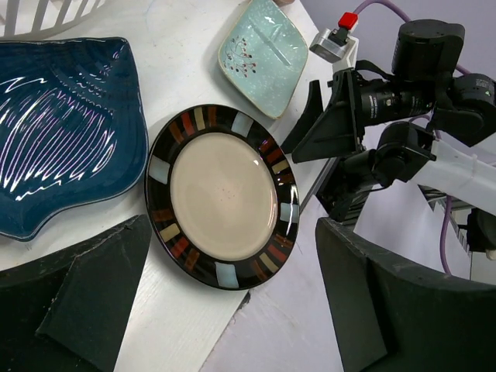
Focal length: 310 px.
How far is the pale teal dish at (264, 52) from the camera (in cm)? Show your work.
True span ≈ 13.5 cm
Edges: (231, 31), (299, 78)
Apparent span = √((299 − 231)² + (78 − 31)²) = 83 px
Depth = focal length × true span ÷ apparent span = 310 × 13.5 ÷ 83 = 50.4 cm
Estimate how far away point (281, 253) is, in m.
0.393
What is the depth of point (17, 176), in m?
0.241
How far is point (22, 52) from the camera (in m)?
0.258
